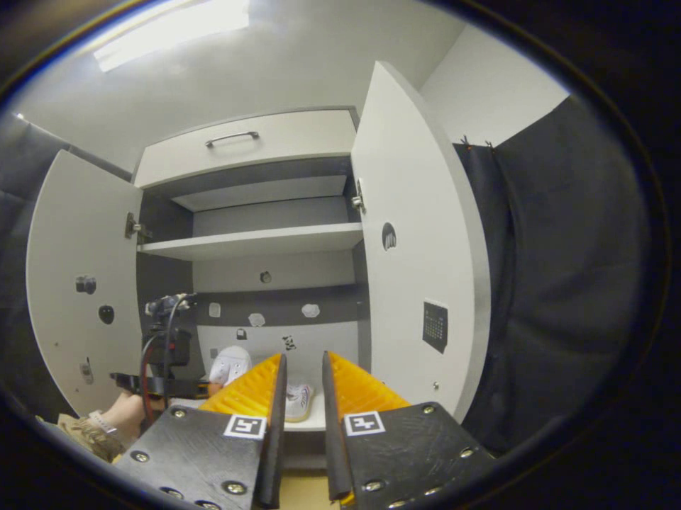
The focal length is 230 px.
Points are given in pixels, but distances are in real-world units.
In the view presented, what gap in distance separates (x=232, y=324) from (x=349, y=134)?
2.151 feet

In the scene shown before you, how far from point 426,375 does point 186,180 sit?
56.2 centimetres

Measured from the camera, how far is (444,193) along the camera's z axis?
0.450 ft

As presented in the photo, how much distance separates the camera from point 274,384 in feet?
0.319

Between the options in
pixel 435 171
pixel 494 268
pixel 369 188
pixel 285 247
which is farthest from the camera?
pixel 494 268

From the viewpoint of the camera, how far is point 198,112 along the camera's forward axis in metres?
1.035

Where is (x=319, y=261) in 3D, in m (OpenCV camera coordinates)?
(-0.060, 0.022, 0.658)

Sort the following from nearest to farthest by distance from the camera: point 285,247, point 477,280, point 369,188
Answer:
point 477,280 < point 369,188 < point 285,247

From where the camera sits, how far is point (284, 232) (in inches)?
15.64

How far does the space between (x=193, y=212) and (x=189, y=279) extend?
10.10 inches

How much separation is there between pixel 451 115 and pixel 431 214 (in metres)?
1.682

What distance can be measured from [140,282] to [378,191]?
0.507m

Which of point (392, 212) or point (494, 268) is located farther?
point (494, 268)

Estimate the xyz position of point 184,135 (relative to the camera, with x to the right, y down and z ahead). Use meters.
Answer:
(-0.369, -0.349, 0.391)

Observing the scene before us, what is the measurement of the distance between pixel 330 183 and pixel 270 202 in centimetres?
21.3

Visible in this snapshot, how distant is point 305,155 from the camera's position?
0.404m

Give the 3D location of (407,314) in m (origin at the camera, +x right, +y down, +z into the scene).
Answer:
(0.069, 0.066, 0.214)

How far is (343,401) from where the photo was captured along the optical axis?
0.084 m

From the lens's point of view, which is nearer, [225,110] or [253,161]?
[253,161]

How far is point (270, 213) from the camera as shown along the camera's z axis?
658 millimetres

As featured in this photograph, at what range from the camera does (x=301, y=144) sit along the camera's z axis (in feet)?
1.336

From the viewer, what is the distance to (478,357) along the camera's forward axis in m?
0.110
